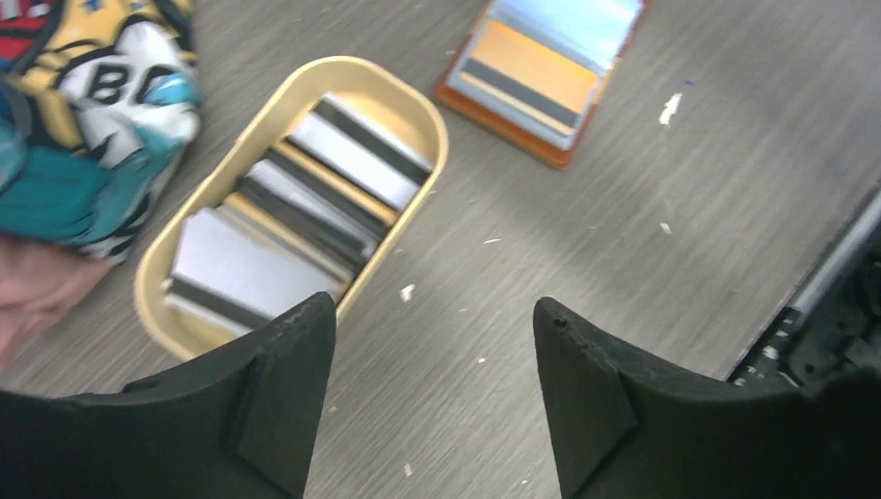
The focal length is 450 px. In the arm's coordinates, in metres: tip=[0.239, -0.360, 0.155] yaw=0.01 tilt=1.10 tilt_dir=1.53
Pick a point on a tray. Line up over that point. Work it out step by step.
Tray: at (350, 77)
Spot straight below the gripper: (412, 329)
Offset right in the image ≈ -0.043 m
Offset up in the image ≈ 0.149 m
Image right, in the arm's axes = (cos(yaw), sin(yaw)) = (cos(0.01), sin(0.01)) = (1.000, 0.010)
Image up, in the arm's axes = (-sin(yaw), cos(yaw)) = (-0.010, 1.000)
Move = offset right × image right + offset up × image up = -0.043 × (1.000, 0.010) + 0.149 × (-0.010, 1.000) = (-0.044, 0.149) m
Goal = tip + move = (0.239, -0.360) + (-0.044, 0.149) = (0.195, -0.211) m
Distance to move = √((-0.044)² + 0.149²) = 0.155 m
Lined up before moving (within 0.02 m)? 0.155 ≥ 0.02, so no
